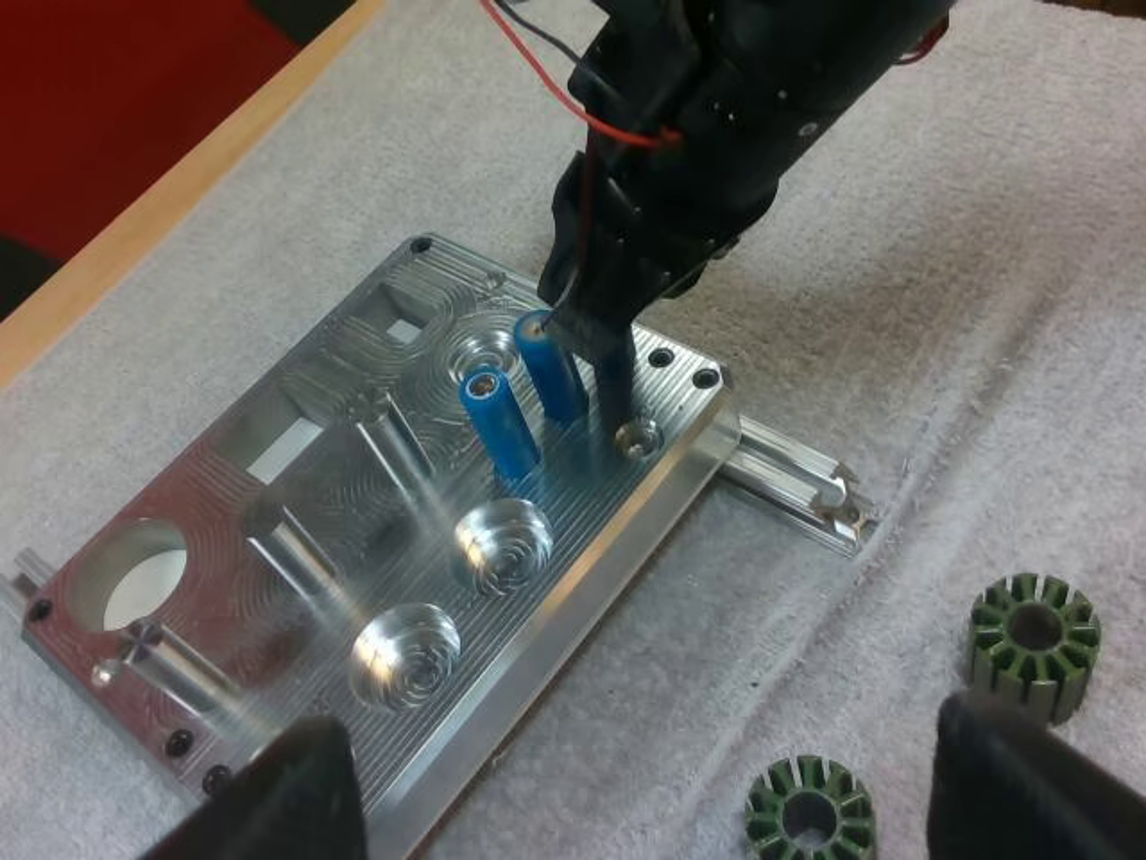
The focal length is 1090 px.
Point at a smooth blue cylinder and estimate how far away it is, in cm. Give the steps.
Location: (487, 395)
Edge pixels: (476, 433), (522, 412)
Apparent span = √((522 − 476)² + (433 − 412)²) = 51 px
Actual span ≈ 1.8 cm
Distance from the camera = focal length × actual span ÷ apparent span = 1090 × 1.8 ÷ 51 = 38.5 cm
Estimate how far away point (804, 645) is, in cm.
41.5
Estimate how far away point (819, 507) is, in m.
0.427
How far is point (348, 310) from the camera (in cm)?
49.4
